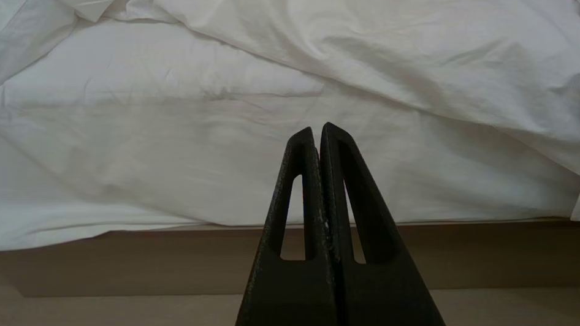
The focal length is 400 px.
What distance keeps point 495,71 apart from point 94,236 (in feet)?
1.91

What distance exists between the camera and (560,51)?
0.44 m

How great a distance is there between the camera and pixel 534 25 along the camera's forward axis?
0.45 m

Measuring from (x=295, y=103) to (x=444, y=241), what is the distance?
40.7 centimetres

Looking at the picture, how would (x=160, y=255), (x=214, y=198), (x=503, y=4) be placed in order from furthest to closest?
1. (x=160, y=255)
2. (x=214, y=198)
3. (x=503, y=4)

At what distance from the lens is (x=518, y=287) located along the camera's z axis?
2.783 ft

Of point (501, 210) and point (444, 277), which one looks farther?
point (444, 277)

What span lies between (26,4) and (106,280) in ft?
1.79

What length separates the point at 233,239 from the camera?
71.9cm

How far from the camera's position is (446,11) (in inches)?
18.85

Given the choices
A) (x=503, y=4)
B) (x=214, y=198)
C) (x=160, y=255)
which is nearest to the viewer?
(x=503, y=4)

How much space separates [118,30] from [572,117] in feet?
1.89

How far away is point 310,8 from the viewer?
0.49m

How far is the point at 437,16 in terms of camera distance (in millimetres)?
477

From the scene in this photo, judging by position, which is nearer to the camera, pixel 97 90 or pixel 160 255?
pixel 97 90

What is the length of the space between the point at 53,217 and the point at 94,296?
1.075 ft

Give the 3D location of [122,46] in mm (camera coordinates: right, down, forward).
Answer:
(-221, -153, 520)

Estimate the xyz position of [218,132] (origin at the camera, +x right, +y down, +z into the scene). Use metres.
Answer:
(-0.094, -0.041, 0.527)

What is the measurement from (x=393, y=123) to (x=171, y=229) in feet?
1.16

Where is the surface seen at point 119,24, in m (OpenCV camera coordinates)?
(-0.234, -0.191, 0.542)

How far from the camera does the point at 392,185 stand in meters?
0.56

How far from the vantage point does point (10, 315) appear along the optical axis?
2.729 ft

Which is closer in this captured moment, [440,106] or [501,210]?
[440,106]
